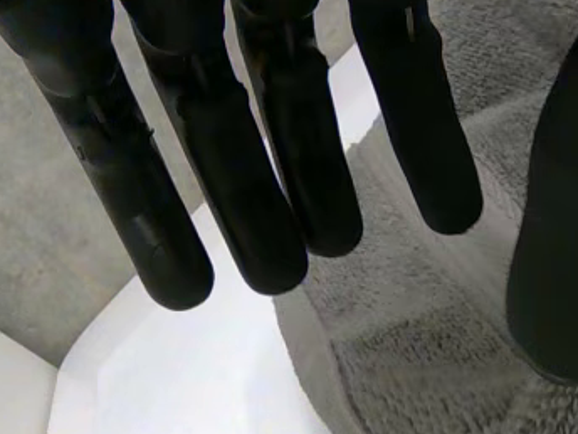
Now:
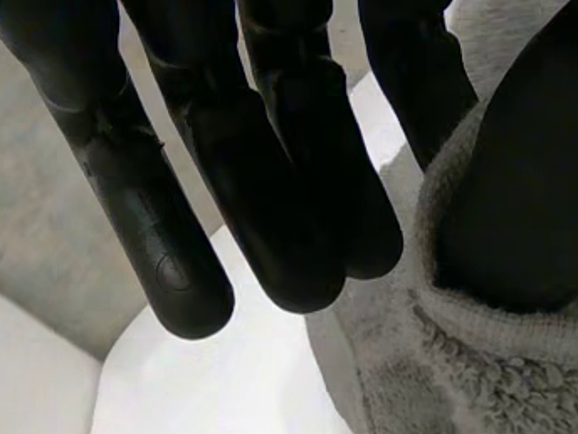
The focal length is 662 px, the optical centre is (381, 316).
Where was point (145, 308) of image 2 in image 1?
[102, 310]
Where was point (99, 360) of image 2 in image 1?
[55, 366]
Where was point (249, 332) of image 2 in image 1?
[211, 328]
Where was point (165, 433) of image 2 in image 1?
out of view
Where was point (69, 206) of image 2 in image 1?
[22, 204]
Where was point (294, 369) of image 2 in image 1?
[259, 362]
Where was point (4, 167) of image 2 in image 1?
out of view
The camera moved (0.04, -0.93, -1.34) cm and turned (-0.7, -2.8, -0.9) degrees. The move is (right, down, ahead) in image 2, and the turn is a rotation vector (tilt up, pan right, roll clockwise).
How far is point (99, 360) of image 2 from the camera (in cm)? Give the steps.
In image 1: (55, 366)
Lens distortion: small
Corrected for the turn = (55, 366) rotated by (0.7, 2.8, 0.9) degrees = (94, 352)
Parallax in y = 352 - 360 = -8 px, too small to triangulate
Estimated depth: about 68.4 cm
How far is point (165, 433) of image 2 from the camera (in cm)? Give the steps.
In image 1: out of view, so can't triangulate
Estimated depth: about 42.2 cm
